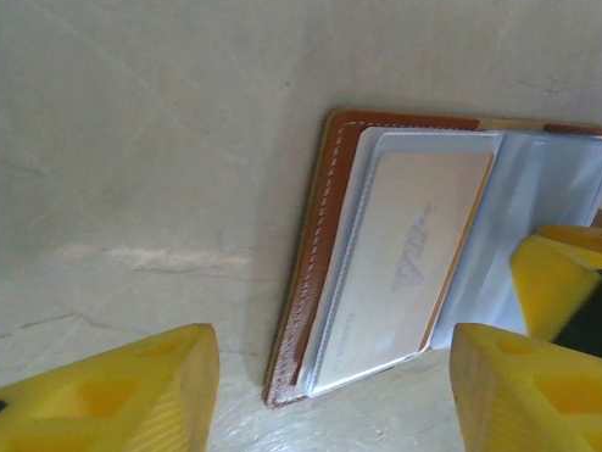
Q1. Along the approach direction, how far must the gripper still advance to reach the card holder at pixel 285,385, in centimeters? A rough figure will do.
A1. 4 cm or so.

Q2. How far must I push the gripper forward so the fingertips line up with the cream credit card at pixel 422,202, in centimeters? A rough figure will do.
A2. I'd say 6 cm.

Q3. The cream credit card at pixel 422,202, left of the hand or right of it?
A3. Going by the photo, right.

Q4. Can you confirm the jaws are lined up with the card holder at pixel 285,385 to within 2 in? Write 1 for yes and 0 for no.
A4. 0

